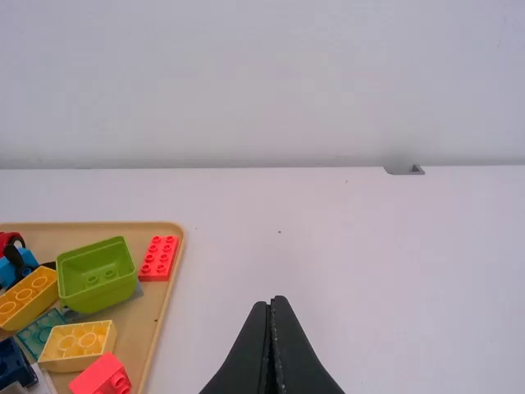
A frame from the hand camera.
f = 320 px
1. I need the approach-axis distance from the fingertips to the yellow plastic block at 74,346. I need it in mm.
About 108 mm.
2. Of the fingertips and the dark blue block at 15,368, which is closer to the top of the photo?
The fingertips.
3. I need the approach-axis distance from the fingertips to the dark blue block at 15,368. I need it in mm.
About 72 mm.
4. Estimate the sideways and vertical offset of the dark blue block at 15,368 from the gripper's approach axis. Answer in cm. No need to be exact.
Left 17 cm / down 12 cm.
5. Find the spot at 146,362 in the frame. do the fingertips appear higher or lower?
Higher.
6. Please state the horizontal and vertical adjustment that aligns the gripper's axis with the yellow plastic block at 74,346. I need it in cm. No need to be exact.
Left 16 cm / down 15 cm.
